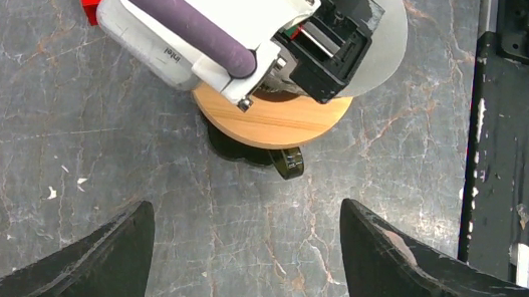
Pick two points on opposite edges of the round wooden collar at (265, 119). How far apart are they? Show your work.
Physical size ≈ 8.8 cm
Opposite edges: (204, 114), (334, 125)
Size in pixels = √((334 − 204)² + (125 − 114)²) = 130 px
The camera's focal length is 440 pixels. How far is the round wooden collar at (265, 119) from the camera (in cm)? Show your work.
Distance from the camera = focal length × physical size ÷ size in pixels = 440 × 8.8 ÷ 130 = 29.8 cm
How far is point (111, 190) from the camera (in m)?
0.362
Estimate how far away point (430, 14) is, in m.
0.442
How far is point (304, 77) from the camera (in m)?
0.192
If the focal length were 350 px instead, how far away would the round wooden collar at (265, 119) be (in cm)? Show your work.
Distance from the camera = focal length × physical size ÷ size in pixels = 350 × 8.8 ÷ 130 = 23.7 cm
